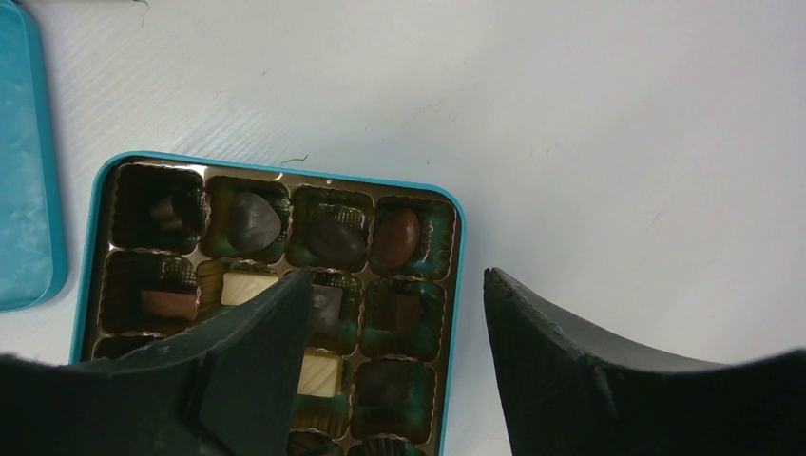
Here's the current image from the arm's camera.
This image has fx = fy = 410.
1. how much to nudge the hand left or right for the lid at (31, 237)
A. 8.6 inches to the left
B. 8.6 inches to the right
A
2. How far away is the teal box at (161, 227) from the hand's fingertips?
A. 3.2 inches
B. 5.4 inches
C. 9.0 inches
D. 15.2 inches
B
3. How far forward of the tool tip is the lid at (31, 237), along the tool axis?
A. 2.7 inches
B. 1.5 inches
A
